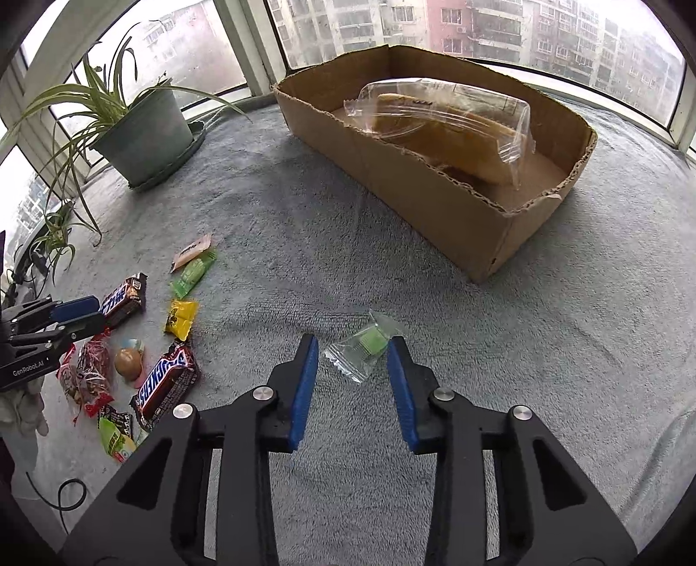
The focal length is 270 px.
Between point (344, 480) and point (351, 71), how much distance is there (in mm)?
362

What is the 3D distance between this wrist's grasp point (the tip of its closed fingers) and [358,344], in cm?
1.3

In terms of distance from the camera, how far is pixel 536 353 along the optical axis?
0.12m

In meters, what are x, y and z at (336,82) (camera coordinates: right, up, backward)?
(-0.014, 0.215, -0.243)

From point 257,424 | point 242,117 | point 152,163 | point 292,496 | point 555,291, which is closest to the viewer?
point 257,424

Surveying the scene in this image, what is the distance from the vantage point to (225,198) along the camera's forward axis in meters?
0.23

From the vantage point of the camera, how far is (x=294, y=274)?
17.1 centimetres

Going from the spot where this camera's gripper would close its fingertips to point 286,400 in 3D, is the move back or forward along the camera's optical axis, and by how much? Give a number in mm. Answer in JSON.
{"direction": "back", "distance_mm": 53}

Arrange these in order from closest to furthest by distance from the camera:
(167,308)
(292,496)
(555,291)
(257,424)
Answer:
(257,424), (292,496), (555,291), (167,308)

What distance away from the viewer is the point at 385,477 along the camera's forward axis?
105 millimetres

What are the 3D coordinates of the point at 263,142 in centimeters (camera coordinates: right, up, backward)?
(-9.7, 15.0, -26.5)

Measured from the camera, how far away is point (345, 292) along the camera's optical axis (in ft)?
0.52

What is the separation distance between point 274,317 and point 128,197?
1.191ft

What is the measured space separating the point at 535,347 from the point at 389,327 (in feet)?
0.28

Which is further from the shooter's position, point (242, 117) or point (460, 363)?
point (242, 117)

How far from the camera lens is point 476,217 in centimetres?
10.7

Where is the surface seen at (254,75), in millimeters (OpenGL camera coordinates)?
(-136, 285, -288)

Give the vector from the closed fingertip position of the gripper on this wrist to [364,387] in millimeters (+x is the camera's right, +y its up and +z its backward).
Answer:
(7, -21, -1)

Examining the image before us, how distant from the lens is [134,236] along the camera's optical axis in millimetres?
241

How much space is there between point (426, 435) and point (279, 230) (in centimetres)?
16.7

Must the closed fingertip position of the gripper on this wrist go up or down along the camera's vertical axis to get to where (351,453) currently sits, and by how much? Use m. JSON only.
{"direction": "down", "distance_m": 0.053}

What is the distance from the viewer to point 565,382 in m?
0.10

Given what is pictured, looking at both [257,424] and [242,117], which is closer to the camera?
[257,424]

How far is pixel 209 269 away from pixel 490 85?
11.84 inches

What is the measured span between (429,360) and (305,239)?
11.3 centimetres

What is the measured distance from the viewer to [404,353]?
0.328ft

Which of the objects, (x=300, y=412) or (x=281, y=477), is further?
(x=281, y=477)
